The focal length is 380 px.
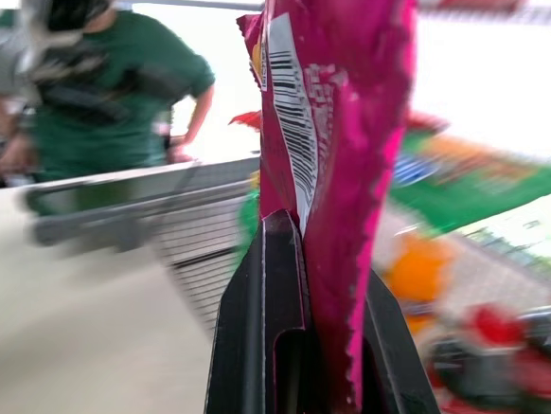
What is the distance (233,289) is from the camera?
67 millimetres

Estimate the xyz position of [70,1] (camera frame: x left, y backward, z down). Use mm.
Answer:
(170, -298, -170)

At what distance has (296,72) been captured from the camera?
70 mm

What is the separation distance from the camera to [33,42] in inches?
12.03

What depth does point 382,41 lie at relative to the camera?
0.054 metres

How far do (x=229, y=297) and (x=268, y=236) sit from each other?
15mm

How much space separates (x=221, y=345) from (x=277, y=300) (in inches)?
0.46

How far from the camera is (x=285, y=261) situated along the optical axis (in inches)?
2.74

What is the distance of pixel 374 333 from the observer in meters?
0.064

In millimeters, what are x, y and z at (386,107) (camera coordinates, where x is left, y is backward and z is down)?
(-16, -55, -15)

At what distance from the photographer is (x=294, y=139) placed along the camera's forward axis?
0.076 m

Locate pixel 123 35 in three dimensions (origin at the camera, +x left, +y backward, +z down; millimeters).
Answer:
(389, -930, -439)

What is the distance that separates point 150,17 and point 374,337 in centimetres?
109.2

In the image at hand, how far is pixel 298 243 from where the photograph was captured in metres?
0.073

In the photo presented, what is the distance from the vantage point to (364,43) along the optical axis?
5.6cm
